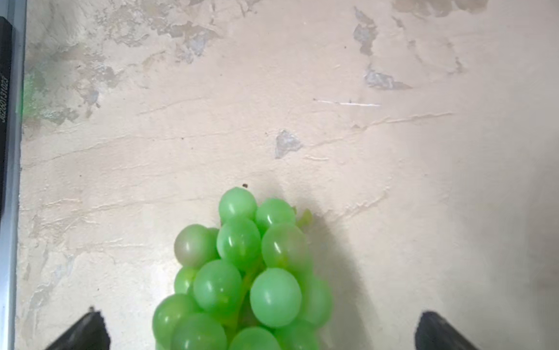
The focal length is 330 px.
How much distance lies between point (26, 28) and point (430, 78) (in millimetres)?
342

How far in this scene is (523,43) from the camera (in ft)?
0.656

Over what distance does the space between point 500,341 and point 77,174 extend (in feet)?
0.801

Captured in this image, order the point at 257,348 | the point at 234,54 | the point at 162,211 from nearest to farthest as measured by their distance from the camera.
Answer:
1. the point at 257,348
2. the point at 162,211
3. the point at 234,54

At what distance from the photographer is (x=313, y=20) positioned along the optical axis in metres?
0.232

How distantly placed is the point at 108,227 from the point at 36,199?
6.0cm

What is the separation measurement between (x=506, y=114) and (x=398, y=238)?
0.091m

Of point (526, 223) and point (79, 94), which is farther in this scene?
point (79, 94)

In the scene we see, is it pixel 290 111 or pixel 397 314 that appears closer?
pixel 397 314

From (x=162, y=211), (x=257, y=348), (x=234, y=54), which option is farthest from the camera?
(x=234, y=54)

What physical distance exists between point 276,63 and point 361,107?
0.215 ft

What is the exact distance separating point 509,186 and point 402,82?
77mm

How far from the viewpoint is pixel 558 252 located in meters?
0.157

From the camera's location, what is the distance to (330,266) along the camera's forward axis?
0.552ft

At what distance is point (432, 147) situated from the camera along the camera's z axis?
0.184 metres

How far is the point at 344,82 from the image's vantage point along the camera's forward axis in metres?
0.208

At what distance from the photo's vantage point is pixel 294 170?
19.1 centimetres

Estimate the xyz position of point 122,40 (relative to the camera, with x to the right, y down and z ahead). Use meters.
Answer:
(-0.129, -0.103, 0.254)

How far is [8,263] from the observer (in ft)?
0.636

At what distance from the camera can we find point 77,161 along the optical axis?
215mm

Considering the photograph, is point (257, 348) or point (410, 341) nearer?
point (257, 348)

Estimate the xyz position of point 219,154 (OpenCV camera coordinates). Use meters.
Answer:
(-0.038, -0.012, 0.201)

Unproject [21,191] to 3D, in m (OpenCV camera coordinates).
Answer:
(-0.175, 0.010, 0.212)
